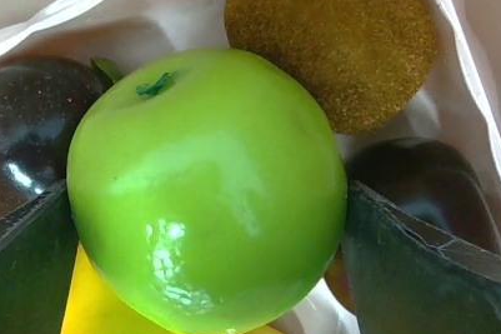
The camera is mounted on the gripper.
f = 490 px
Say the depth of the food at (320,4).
Its depth is about 13.6 cm.

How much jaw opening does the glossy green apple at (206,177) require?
Roughly 7.0 cm.

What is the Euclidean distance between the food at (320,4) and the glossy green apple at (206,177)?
Somewhere around 6.2 cm.

